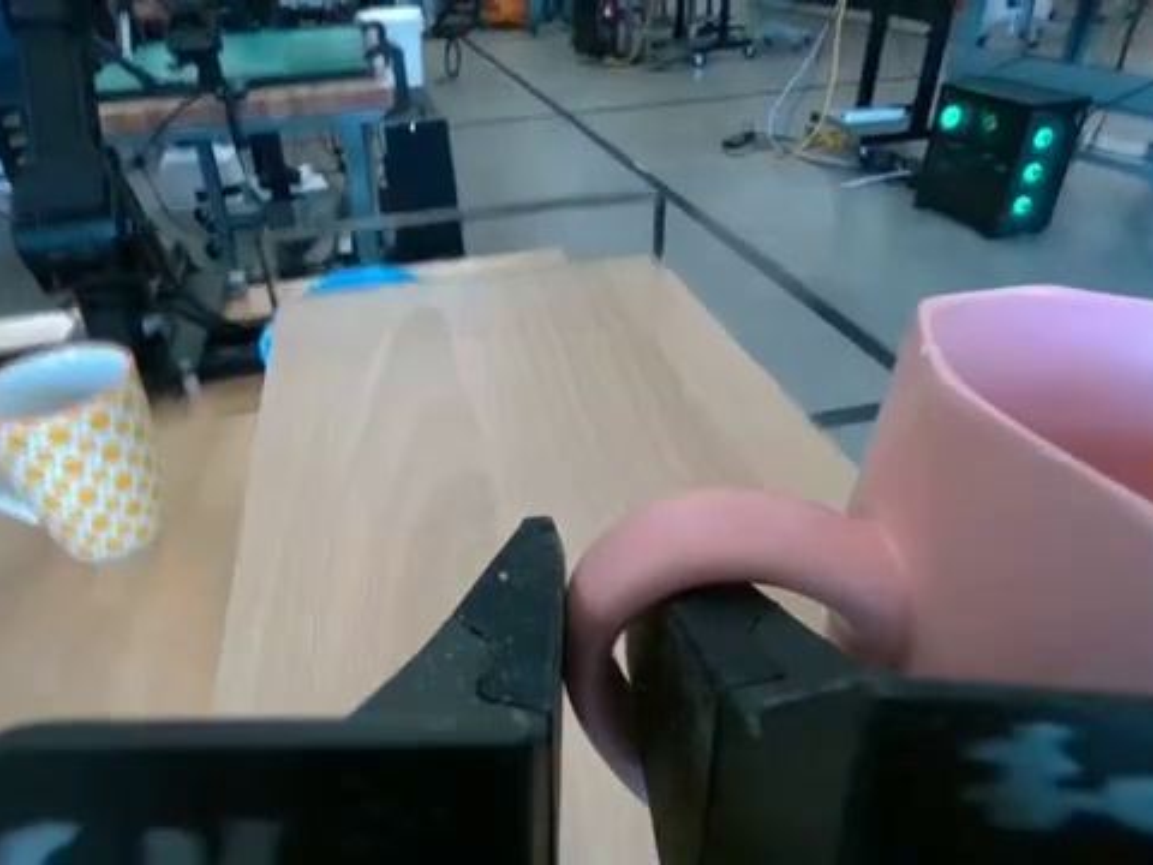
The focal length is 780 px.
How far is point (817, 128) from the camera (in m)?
3.563
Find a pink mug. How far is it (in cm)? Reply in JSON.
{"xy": [1036, 561], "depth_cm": 6.8}
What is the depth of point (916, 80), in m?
3.664
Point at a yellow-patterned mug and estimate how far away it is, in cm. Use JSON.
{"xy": [58, 419], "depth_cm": 39.6}
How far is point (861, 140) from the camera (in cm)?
342.9
